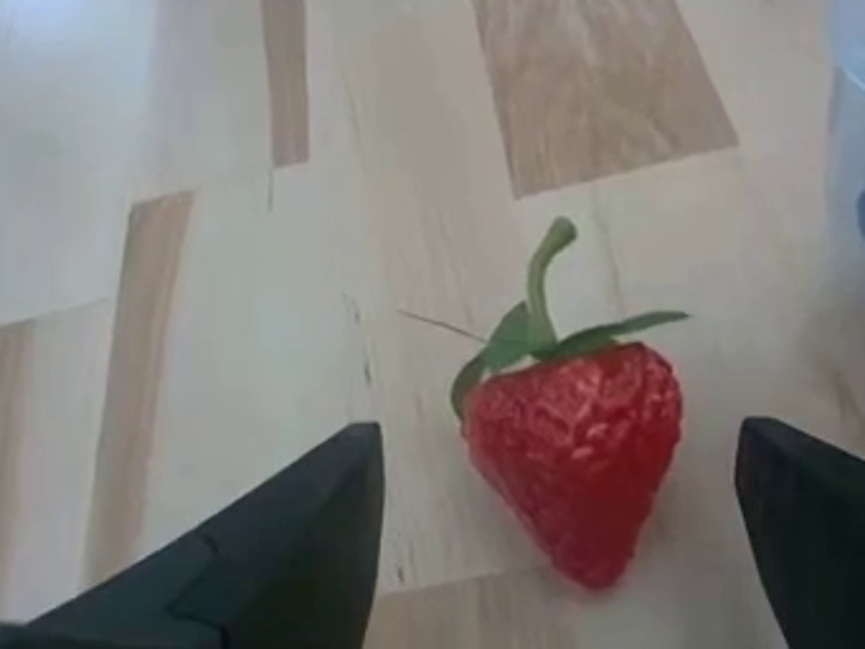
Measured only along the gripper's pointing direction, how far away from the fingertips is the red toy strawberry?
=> About 0.005 m.
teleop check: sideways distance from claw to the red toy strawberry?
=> Right 0.001 m.
